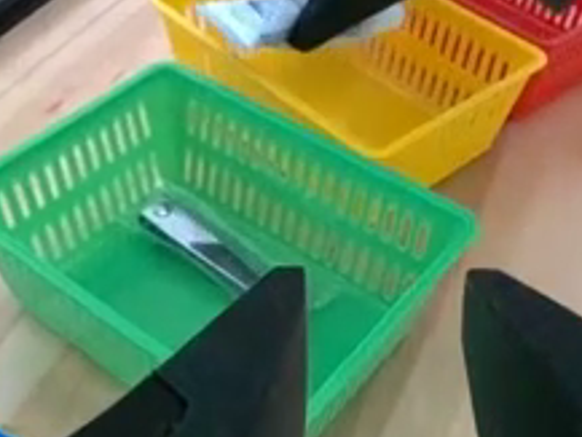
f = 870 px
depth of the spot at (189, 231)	349 mm
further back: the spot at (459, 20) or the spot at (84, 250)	the spot at (459, 20)
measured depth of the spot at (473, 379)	101 mm
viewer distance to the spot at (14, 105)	429 mm
